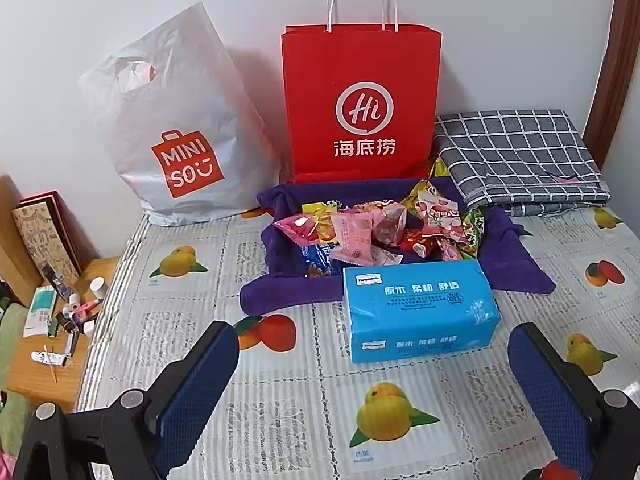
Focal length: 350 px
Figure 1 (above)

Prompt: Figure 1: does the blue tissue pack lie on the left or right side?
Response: right

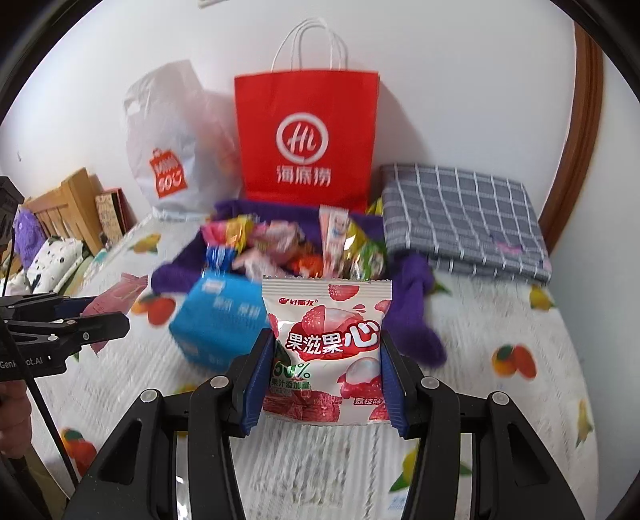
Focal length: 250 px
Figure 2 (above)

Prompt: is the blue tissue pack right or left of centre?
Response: left

